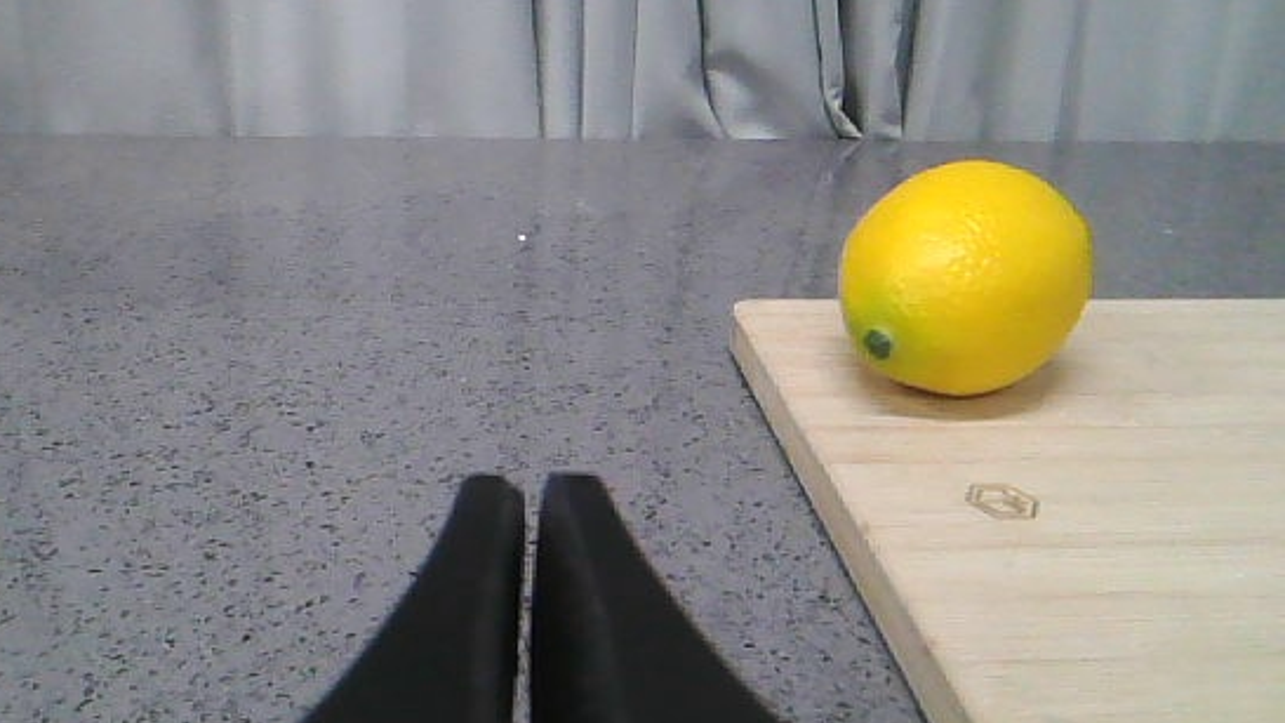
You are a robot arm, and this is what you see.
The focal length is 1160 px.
**Let me check the distance from the lemon located at column 968, row 279 to the wooden board located at column 1097, row 585.**
about 0.090 m

**which of the lemon and the wooden board does the camera see from farther away**
the lemon

**check: width of the lemon < 0.15 m? (Y/N)**
Y

**How far back from the lens is the grey speckled desk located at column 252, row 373?**
about 0.407 m

